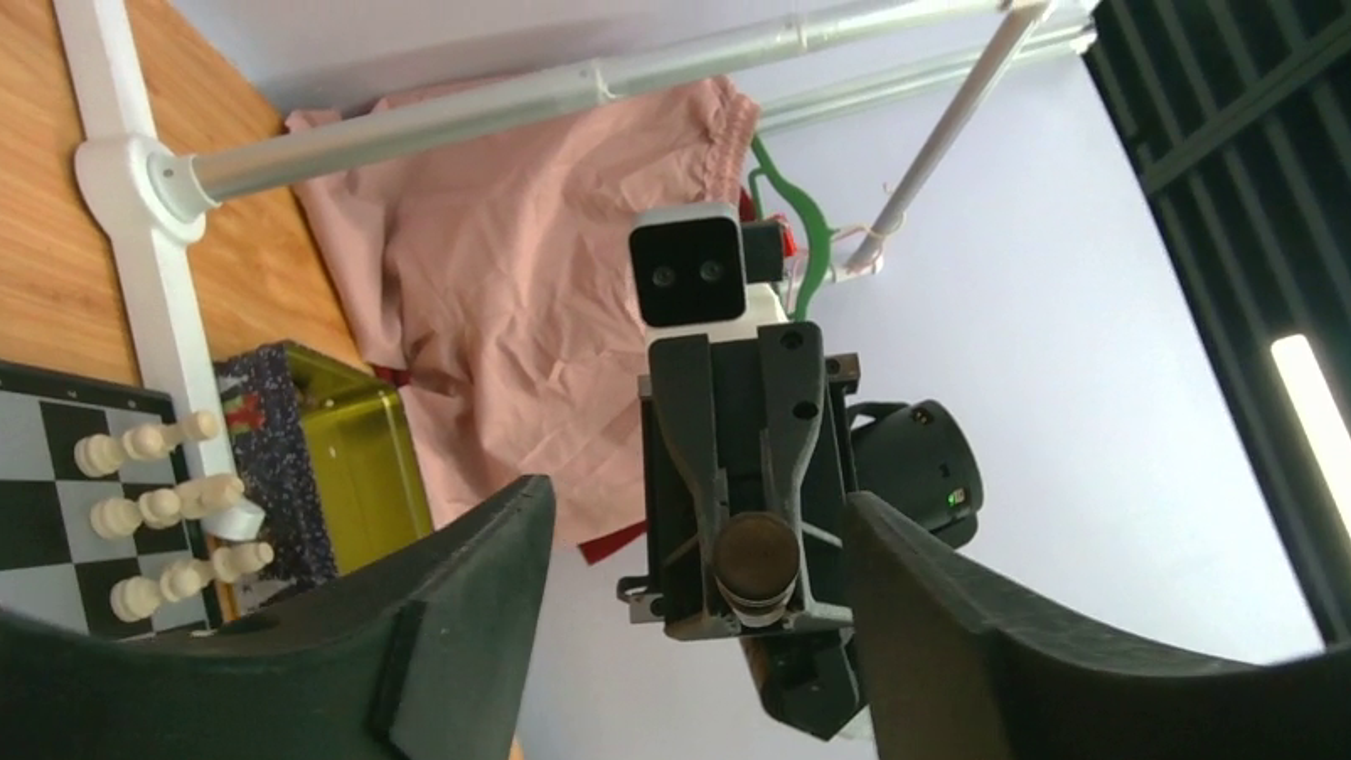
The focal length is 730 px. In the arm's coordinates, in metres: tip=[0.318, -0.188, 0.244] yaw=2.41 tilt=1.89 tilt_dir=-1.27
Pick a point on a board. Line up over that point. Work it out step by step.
Board: at (48, 568)
Going straight down, the gripper lands: left of the picture
Gap right in the picture ≈ -0.061 m (as if seen from straight overhead; perspective puts the point's pixel right of the landing spot)
Gap up in the picture ≈ 0.105 m
Picture right, in the arm's axes = (cos(yaw), sin(yaw)) = (cos(2.41), sin(2.41)) = (-0.744, 0.668)
Picture up, in the arm's axes = (-sin(yaw), cos(yaw)) = (-0.668, -0.744)
Move = gap right · picture right + gap up · picture up = -0.061 · (-0.744, 0.668) + 0.105 · (-0.668, -0.744) = (-0.025, -0.119) m
Goal = tip + move = (0.318, -0.188) + (-0.025, -0.119) = (0.293, -0.307) m
Distance to move = √((-0.025)² + (-0.119)²) = 0.122 m
Lined up already (within 0.02 m)? 0.122 ≥ 0.02, so no
